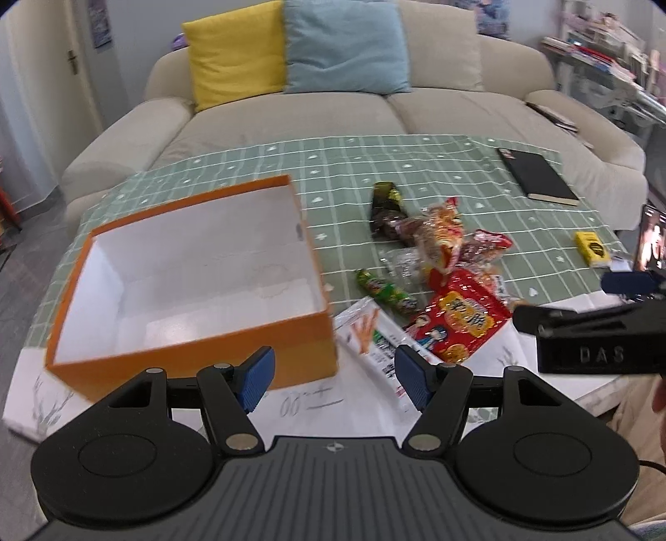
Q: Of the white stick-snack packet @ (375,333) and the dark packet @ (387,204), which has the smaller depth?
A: The white stick-snack packet.
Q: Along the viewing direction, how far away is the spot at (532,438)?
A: About 5.3 cm.
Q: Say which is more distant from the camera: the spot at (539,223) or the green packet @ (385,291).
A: The spot at (539,223).
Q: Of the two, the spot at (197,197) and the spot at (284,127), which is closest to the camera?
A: The spot at (197,197).
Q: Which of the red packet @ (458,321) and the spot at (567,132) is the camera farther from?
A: The spot at (567,132).
